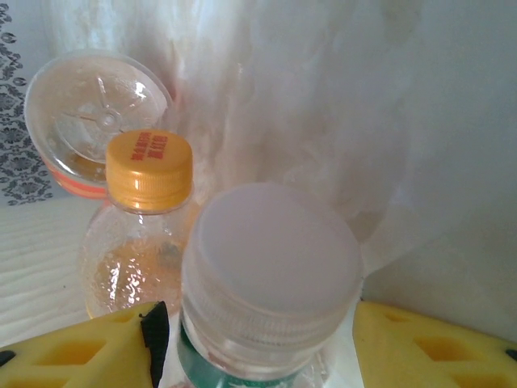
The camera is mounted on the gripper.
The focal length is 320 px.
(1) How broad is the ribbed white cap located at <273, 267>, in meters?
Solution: I'd put it at 0.04 meters.
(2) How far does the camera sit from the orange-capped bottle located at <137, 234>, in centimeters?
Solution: Looks like 13 centimeters.
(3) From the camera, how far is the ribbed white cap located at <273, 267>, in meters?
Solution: Maybe 0.06 meters.
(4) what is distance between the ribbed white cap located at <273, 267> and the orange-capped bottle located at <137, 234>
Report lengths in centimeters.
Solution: Somewhere around 8 centimeters.
